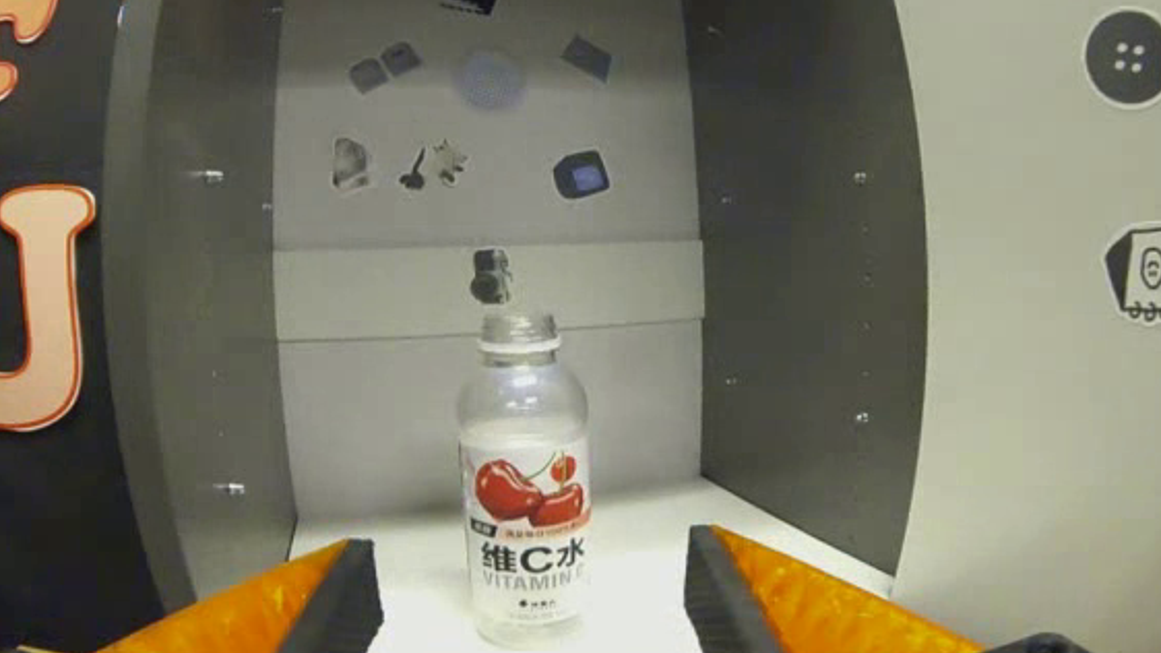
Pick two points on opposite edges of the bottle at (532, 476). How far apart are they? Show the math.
Real span ≈ 6.0 cm
Edge pixels: (464, 479), (590, 474)
Apparent span = √((590 − 464)² + (479 − 474)²) = 126 px
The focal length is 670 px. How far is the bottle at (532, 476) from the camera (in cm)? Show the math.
Distance = focal length × real span ÷ apparent span = 670 × 6.0 ÷ 126 = 31.9 cm
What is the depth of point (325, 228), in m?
0.496
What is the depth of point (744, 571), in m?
0.123
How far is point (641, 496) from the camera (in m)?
0.528
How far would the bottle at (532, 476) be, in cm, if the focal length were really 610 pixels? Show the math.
Distance = focal length × real span ÷ apparent span = 610 × 6.0 ÷ 126 = 29.0 cm
